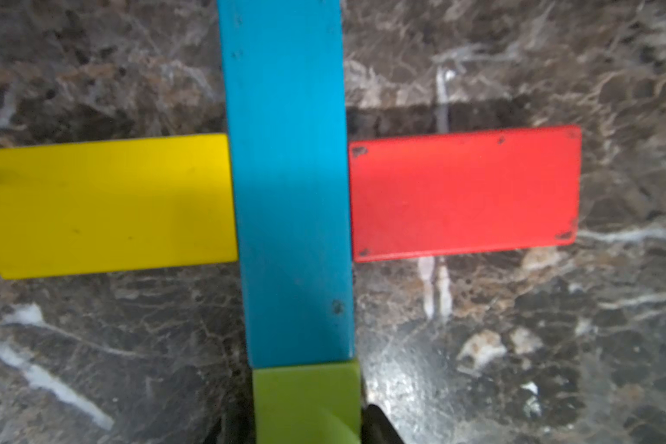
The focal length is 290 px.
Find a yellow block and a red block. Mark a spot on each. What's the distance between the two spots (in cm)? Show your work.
Yellow block: pixel (109, 205), depth ≈ 7.2 cm
Red block: pixel (474, 192), depth ≈ 7.5 cm
Difference across the image ≈ 9.2 cm
Depth difference = 7.5 − 7.2 = 0.3 cm
Distance = √(difference across the image² + depth difference²) = √(9.2² + 0.3²) = 9.2 cm
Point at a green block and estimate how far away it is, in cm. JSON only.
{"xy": [309, 409], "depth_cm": 8.1}
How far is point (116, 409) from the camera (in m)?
0.094
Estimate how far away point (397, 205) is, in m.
0.075
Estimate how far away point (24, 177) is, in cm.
7.0
